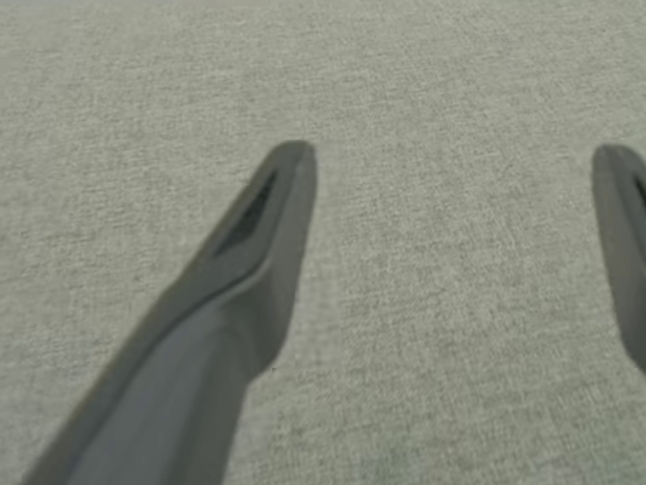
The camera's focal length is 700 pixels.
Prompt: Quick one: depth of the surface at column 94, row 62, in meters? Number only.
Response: 0.285

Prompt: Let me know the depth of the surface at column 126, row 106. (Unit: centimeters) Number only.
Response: 25.7

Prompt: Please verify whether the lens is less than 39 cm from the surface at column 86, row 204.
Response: yes

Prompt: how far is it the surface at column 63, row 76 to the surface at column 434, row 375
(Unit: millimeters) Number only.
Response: 193

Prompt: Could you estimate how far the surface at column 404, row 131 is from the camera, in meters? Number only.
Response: 0.230

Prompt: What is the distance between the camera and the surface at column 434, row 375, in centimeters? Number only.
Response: 16.7

